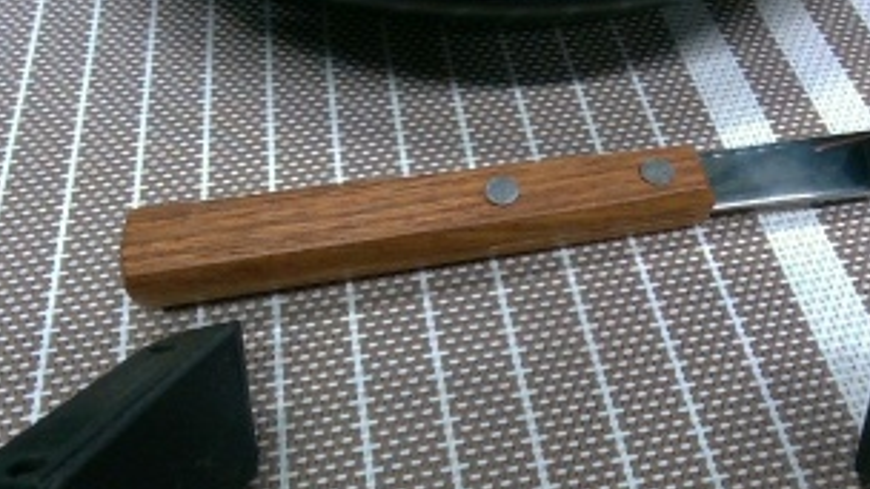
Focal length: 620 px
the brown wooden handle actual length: 9.6 centimetres.
